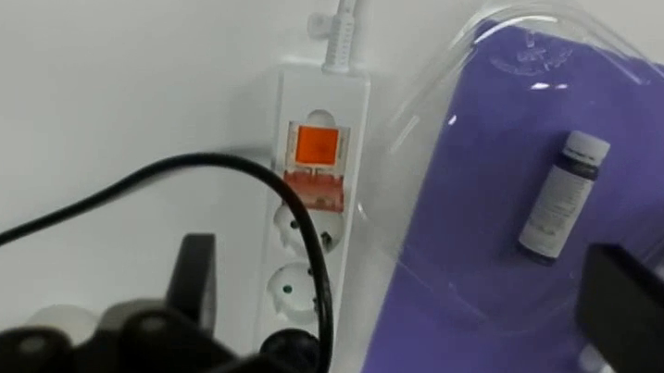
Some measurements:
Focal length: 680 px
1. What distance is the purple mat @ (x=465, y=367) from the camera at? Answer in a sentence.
From the lens, the purple mat is about 44.9 centimetres away.
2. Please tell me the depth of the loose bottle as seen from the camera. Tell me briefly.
The loose bottle is at a depth of 38.5 centimetres.
